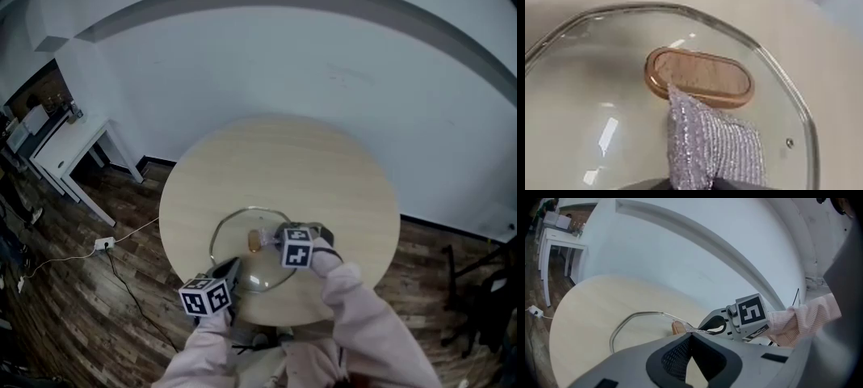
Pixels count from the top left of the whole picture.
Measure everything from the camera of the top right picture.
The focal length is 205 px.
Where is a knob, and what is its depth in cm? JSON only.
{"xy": [698, 76], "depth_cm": 13.0}
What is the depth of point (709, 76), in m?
0.134
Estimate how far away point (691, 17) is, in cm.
27.7
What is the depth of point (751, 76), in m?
0.149
